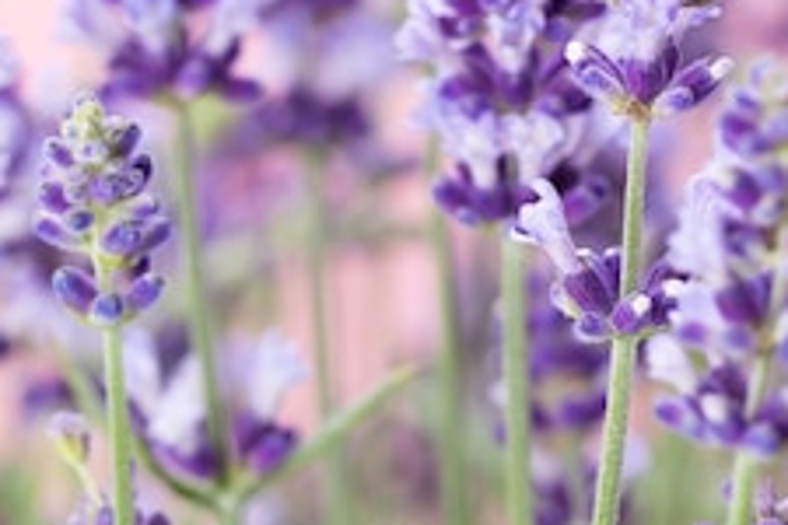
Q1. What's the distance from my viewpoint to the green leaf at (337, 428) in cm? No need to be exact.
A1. ~37 cm

